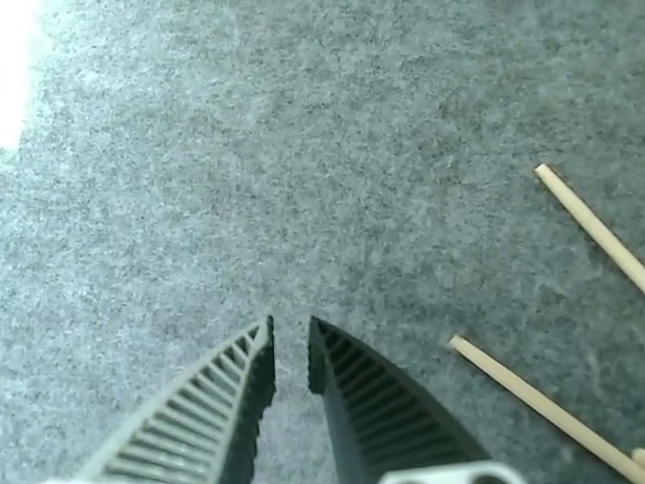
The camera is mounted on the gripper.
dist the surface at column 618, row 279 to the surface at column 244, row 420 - 146 mm
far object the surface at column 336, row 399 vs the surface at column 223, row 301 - the surface at column 223, row 301
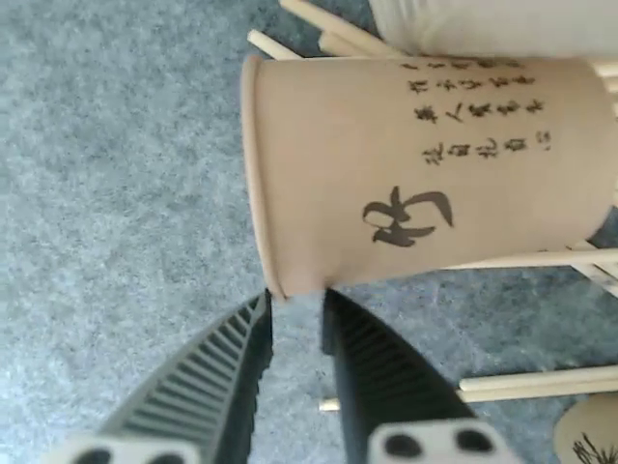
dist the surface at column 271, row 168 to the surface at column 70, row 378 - 163 mm
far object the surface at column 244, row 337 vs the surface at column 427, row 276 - the surface at column 427, row 276
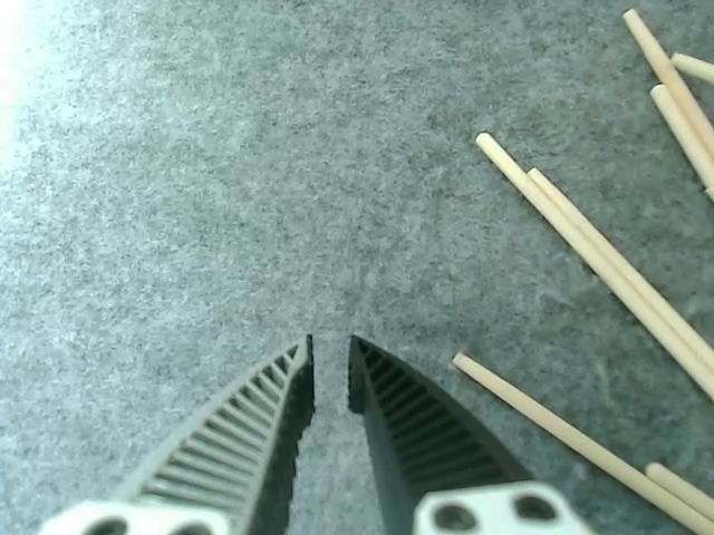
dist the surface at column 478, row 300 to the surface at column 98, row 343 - 143 mm
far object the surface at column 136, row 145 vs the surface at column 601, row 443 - the surface at column 136, row 145
